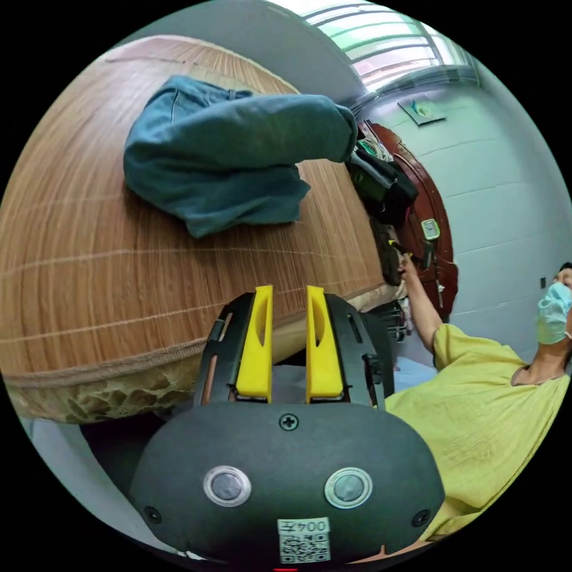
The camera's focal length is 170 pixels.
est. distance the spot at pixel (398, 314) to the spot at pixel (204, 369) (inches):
56.9
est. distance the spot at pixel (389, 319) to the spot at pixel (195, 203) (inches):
58.2
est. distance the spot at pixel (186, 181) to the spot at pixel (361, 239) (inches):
23.5
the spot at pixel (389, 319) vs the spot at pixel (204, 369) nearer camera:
spot at pixel (204, 369)
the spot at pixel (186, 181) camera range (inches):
5.7
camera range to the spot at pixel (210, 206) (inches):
6.5
